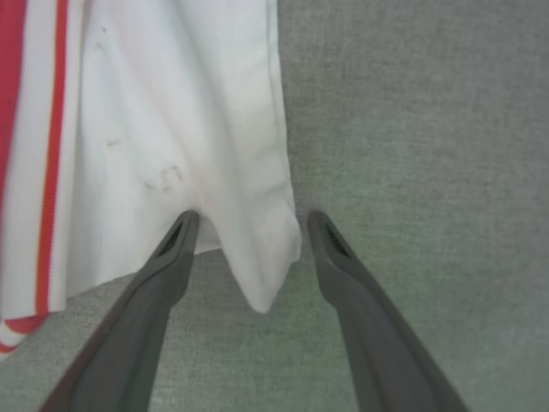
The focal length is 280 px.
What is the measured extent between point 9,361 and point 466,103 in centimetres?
20.2

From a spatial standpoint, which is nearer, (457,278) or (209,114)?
(209,114)

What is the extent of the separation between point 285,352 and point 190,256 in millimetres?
58

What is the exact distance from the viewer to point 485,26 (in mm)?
105

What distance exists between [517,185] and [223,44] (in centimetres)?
12.4

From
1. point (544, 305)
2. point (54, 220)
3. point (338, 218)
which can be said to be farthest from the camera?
point (544, 305)

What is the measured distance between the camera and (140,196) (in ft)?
0.31

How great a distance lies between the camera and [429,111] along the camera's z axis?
106 millimetres

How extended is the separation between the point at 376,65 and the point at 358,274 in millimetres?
73

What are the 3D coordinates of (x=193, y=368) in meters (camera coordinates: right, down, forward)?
(-0.032, 0.065, 0.109)

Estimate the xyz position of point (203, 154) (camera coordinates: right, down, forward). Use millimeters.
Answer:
(-23, -17, 89)

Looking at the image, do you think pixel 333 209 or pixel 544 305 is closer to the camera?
pixel 333 209

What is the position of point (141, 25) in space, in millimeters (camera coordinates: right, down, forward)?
(-40, -55, 80)

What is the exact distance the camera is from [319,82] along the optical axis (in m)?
0.10

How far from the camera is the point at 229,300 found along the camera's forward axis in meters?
0.11

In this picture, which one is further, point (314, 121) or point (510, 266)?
point (510, 266)

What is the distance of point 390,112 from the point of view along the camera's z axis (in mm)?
103

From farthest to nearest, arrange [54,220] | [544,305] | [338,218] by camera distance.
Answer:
[544,305] → [338,218] → [54,220]

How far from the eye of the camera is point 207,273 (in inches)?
4.03

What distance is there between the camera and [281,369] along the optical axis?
11.4cm

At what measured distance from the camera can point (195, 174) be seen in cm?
9.2

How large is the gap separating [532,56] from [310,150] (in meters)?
0.10

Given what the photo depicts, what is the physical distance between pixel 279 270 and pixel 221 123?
0.06m
